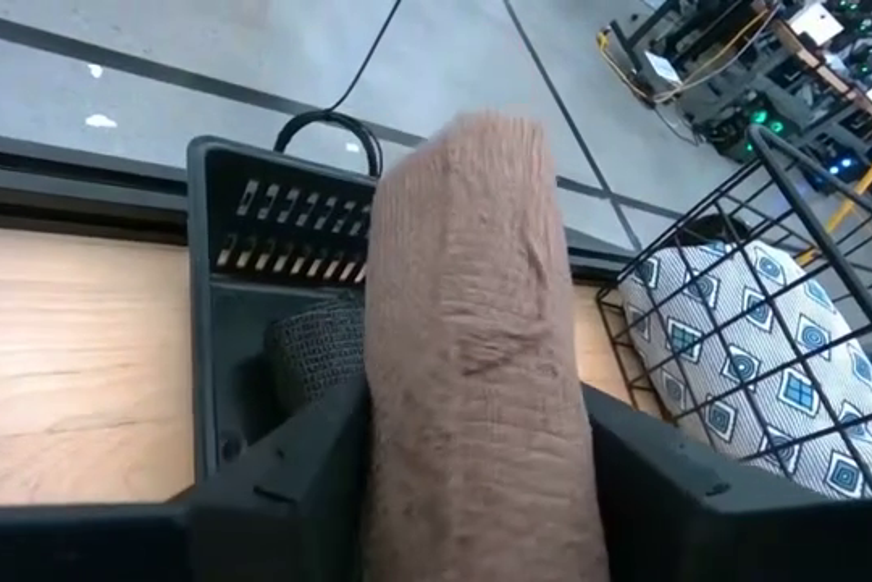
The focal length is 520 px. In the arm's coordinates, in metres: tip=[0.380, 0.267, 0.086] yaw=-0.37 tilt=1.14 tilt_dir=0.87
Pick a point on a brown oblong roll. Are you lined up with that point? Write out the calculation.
Brown oblong roll: at (475, 324)
Where the gripper would land, going straight down: (455, 389)
Error right in the picture ≈ -0.019 m, ignoring height (the point only appears right of the landing spot because of the viewpoint)
Error up in the picture ≈ -0.007 m, ignoring height (the point only appears above the landing spot because of the viewpoint)
Picture right, in the arm's axes = (cos(yaw), sin(yaw)) = (cos(-0.37), sin(-0.37)) = (0.932, -0.362)
Picture up, in the arm's axes = (-sin(yaw), cos(yaw)) = (0.362, 0.932)
Move = error right · picture right + error up · picture up = -0.019 · (0.932, -0.362) + (-0.007) · (0.362, 0.932) = (-0.020, 0.000) m
Goal = tip + move = (0.380, 0.267) + (-0.020, 0.000) = (0.360, 0.267) m
Length of the move = √((-0.020)² + 0.000²) = 0.02000 m
Lined up (within 0.02 m)? 0.02000 ≥ 0.02, so no
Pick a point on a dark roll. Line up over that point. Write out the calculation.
Dark roll: at (315, 350)
Where the gripper would land, going straight down: (455, 389)
Error right in the picture ≈ -0.009 m
Error up in the picture ≈ 0.039 m
Picture right, in the arm's axes = (cos(yaw), sin(yaw)) = (cos(-0.37), sin(-0.37)) = (0.932, -0.362)
Picture up, in the arm's axes = (-sin(yaw), cos(yaw)) = (0.362, 0.932)
Move = error right · picture right + error up · picture up = -0.009 · (0.932, -0.362) + 0.039 · (0.362, 0.932) = (0.006, 0.040) m
Goal = tip + move = (0.380, 0.267) + (0.006, 0.040) = (0.386, 0.307) m
Length of the move = √(0.006² + 0.040²) = 0.040 m
Lined up to begin with (within 0.02 m)? 0.040 ≥ 0.02, so no
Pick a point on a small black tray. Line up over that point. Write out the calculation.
Small black tray: at (234, 372)
Where the gripper would land, going straight down: (455, 389)
Error right in the picture ≈ -0.026 m
Error up in the picture ≈ 0.034 m
Picture right, in the arm's axes = (cos(yaw), sin(yaw)) = (cos(-0.37), sin(-0.37)) = (0.932, -0.362)
Picture up, in the arm's axes = (-sin(yaw), cos(yaw)) = (0.362, 0.932)
Move = error right · picture right + error up · picture up = -0.026 · (0.932, -0.362) + 0.034 · (0.362, 0.932) = (-0.012, 0.041) m
Goal = tip + move = (0.380, 0.267) + (-0.012, 0.041) = (0.368, 0.308) m
Length of the move = √((-0.012)² + 0.041²) = 0.043 m
Lined up to begin with (within 0.02 m)? 0.043 ≥ 0.02, so no
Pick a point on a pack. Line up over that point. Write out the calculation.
Pack: at (759, 364)
Where the gripper would land, going straight down: (455, 389)
Error right in the picture ≈ 0.205 m
Error up in the picture ≈ 0.083 m
Picture right, in the arm's axes = (cos(yaw), sin(yaw)) = (cos(-0.37), sin(-0.37)) = (0.932, -0.362)
Picture up, in the arm's axes = (-sin(yaw), cos(yaw)) = (0.362, 0.932)
Move = error right · picture right + error up · picture up = 0.205 · (0.932, -0.362) + 0.083 · (0.362, 0.932) = (0.221, 0.003) m
Goal = tip + move = (0.380, 0.267) + (0.221, 0.003) = (0.601, 0.270) m
Length of the move = √(0.221² + 0.003²) = 0.221 m
Lined up to begin with (within 0.02 m)? 0.221 ≥ 0.02, so no
